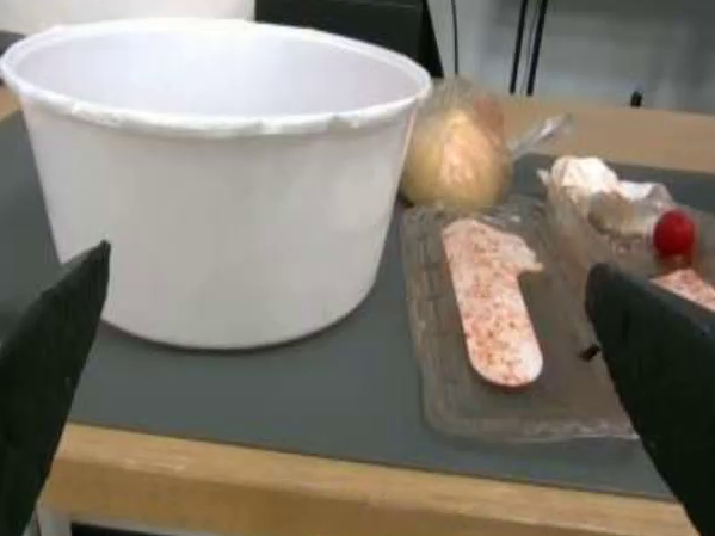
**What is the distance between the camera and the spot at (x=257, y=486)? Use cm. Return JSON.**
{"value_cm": 21.9}

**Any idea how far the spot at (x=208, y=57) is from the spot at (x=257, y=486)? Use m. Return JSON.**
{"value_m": 0.255}

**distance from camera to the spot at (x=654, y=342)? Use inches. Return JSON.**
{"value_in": 4.0}

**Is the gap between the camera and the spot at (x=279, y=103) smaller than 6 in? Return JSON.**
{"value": false}

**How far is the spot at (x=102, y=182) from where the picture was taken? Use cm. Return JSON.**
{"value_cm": 22.9}

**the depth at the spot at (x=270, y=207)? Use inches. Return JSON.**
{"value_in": 9.4}

